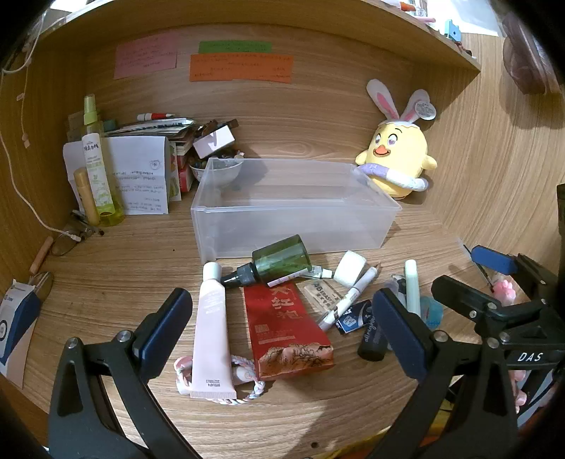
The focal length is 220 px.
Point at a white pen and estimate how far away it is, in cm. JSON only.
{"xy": [373, 271], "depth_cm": 22.3}
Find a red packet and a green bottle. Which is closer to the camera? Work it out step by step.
Red packet: pixel (289, 345), depth ~ 13.5 cm
Green bottle: pixel (285, 257), depth ~ 20.7 cm
Depths: 13.5 < 20.7
Closer: red packet
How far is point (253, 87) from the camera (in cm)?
37.1
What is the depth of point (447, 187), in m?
0.368
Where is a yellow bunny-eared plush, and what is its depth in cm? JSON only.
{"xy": [399, 145], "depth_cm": 37.1}
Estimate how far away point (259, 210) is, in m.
0.220
